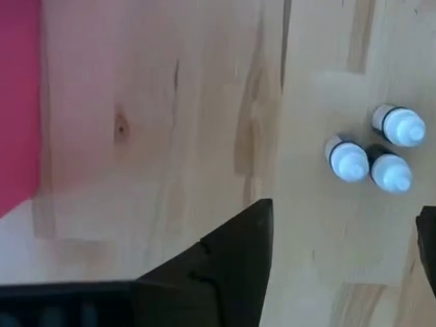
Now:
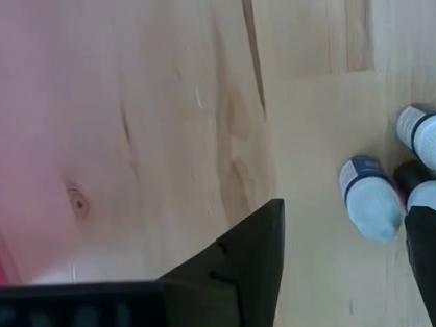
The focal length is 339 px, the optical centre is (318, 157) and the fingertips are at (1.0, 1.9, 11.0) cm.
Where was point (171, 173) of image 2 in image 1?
[201, 119]
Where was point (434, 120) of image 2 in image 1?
[398, 110]
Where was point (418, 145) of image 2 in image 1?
[386, 126]
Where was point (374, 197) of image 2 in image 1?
[350, 156]
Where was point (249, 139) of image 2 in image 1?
[266, 105]
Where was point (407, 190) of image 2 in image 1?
[374, 157]
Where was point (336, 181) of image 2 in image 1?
[323, 147]
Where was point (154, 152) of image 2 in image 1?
[193, 101]
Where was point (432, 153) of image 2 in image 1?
[393, 131]
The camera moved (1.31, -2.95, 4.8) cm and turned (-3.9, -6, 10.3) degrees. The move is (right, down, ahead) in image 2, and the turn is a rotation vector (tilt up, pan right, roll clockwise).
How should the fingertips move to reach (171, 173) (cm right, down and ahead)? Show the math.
Match in image 1: (201, 119)
Lens distortion: small
Corrected for the turn = (201, 119) rotated by (3.9, 6, -10.3) degrees = (232, 115)
Disparity in x = 232 - 171 = 61 px
Pixels from centre = 232 - 318 = -86 px
Depth = (focal length × move right - pixels from centre × move ahead) / disparity = (339 × 1.31 - (-86) × 4.8) / 61 = (444.09 - (-412.8)) / 61 = 856.89 / 61 = 14.0 cm
Right of the camera = (x - centre x) × depth / focal length = (171 - 318) × 14.0 / 339 = -6.1 cm
Down from the camera = (y - centre y) × depth / focal length = (173 - 157) × 14.0 / 339 = 0.7 cm
From the fingertips = (right, down, depth) - fingertips = (-6.1, 0.7, 14.0) - (1.0, 1.9, 11.0) = (-7.1, -1.2, 3.0) cm
Between the fingers? no
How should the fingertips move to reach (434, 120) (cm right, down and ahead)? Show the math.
Match in image 1: (398, 110)
Lens distortion: small
Corrected for the turn = (398, 110) rotated by (3.9, 6, -10.3) degrees = (425, 67)
Disparity in y = 67 - 120 = -53 px
Pixels from centre = 67 - 157 = -90 px
Depth = (focal length × move down - pixels from centre × move ahead) / disparity = (339 × (-2.95) - (-90) × 4.8) / (-53) = (-1000.05 - (-432)) / (-53) = -568.05 / (-53) = 10.7 cm
Right of the camera = (x - centre x) × depth / focal length = (434 - 318) × 10.7 / 339 = 3.7 cm
Down from the camera = (y - centre y) × depth / focal length = (120 - 157) × 10.7 / 339 = -1.2 cm
From the fingertips = (right, down, depth) - fingertips = (3.7, -1.2, 10.7) - (1.0, 1.9, 11.0) = (2.7, -3.1, -0.3) cm
Between the fingers? no
